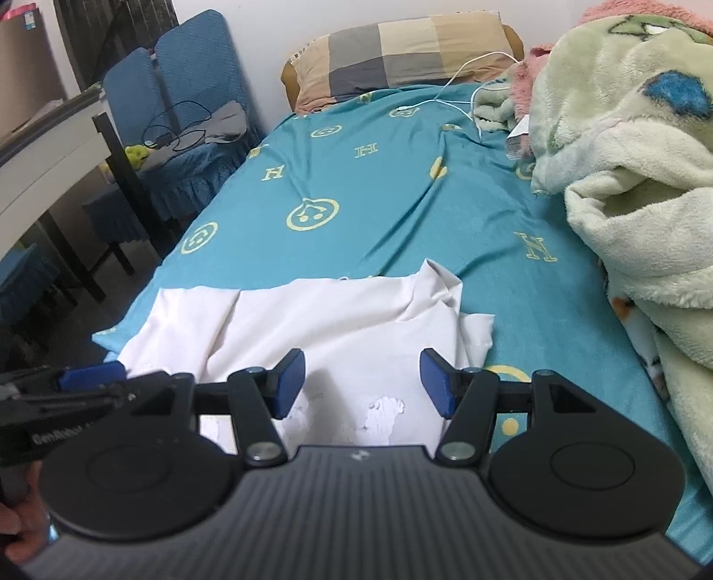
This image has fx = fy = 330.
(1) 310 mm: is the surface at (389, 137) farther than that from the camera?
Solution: Yes
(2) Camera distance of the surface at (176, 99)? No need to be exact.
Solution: 1110 mm
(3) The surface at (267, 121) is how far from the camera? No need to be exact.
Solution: 1260 mm
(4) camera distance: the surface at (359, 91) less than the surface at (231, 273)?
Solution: No
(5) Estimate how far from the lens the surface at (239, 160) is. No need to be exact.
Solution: 1047 mm
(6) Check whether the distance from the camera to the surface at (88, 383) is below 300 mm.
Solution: Yes
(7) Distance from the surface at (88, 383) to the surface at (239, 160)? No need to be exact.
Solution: 1026 mm
